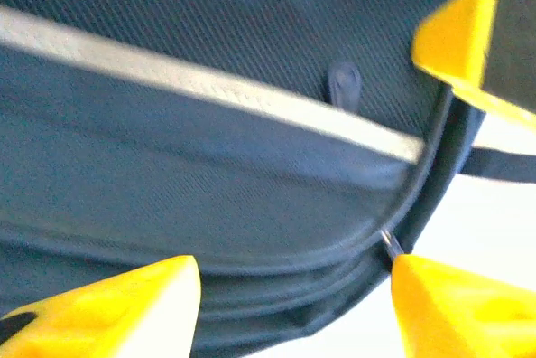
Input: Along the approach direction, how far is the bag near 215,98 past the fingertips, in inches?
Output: Roughly 2.0 in
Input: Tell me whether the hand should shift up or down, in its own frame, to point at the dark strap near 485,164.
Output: Down
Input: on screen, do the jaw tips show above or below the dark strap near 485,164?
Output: Below
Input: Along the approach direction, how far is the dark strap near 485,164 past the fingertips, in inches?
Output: Roughly 6.7 in
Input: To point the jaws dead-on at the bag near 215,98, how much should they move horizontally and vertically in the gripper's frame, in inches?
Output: 1.1 in to the left, 1.2 in up
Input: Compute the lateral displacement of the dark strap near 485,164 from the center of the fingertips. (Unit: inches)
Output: 5.9 in to the right
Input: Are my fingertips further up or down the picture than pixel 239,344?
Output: Up
